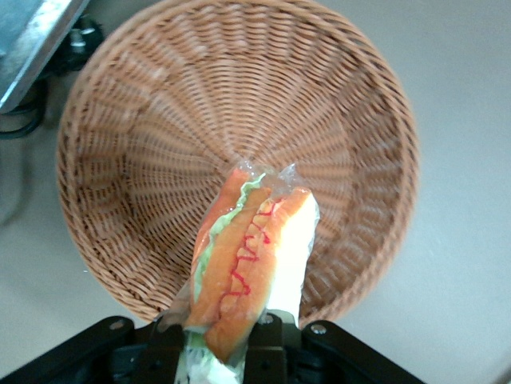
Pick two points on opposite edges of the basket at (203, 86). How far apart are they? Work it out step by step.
Real size ≈ 28.6 cm
Edge pixels: (57, 163), (417, 163)
Size in pixels = 417 − 57 = 360 px
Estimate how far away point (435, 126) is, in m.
0.304
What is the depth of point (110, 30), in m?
0.278
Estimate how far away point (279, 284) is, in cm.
13.0
